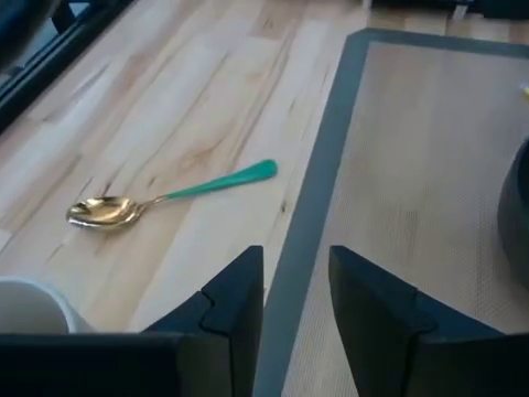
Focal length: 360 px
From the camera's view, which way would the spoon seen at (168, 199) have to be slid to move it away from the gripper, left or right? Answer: left
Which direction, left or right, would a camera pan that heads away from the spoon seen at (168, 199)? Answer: right
